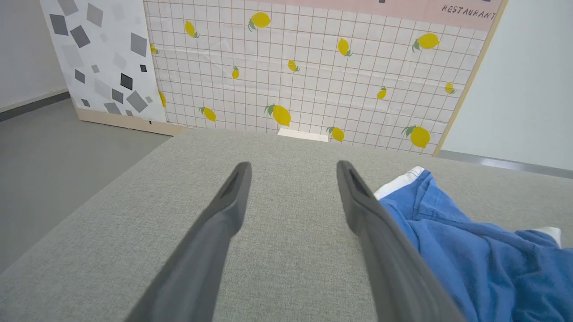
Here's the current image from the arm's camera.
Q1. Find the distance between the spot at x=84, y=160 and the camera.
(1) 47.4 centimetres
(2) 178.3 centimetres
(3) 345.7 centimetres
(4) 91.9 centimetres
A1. 4

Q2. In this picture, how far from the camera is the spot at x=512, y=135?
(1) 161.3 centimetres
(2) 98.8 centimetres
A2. 2

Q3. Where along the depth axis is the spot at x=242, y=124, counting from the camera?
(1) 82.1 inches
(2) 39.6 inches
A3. 2

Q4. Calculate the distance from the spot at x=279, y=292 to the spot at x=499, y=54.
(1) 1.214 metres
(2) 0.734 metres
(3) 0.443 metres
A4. 1

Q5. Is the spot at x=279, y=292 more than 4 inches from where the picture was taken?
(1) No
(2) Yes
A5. 2

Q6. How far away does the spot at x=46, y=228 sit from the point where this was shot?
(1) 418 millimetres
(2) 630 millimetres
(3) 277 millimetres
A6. 2

